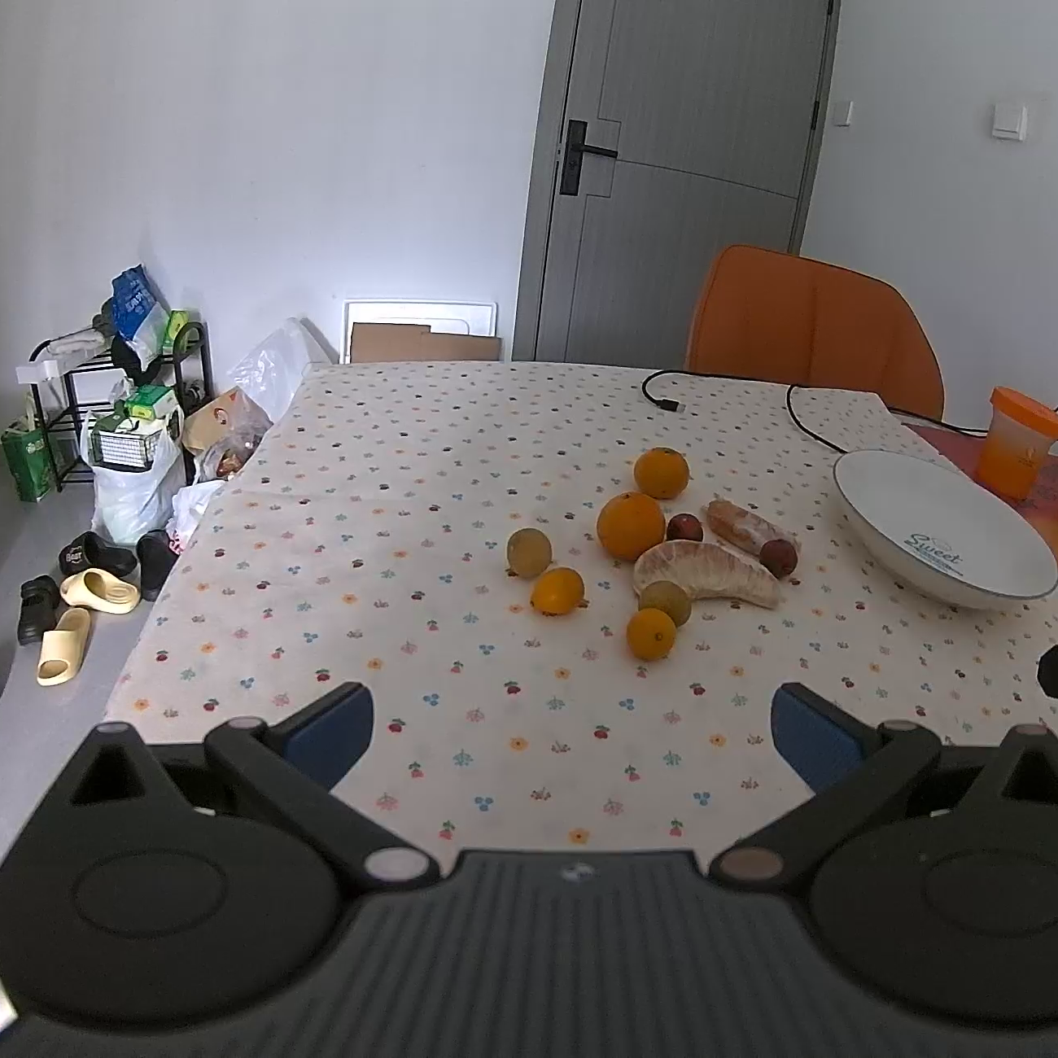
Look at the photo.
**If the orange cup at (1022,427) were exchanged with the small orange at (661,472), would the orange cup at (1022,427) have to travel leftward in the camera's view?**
yes

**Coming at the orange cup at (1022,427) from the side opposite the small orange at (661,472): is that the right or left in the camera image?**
right

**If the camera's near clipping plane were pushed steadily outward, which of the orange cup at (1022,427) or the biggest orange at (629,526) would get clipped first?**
the biggest orange

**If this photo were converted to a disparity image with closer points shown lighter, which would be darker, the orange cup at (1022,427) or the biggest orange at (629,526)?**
the orange cup

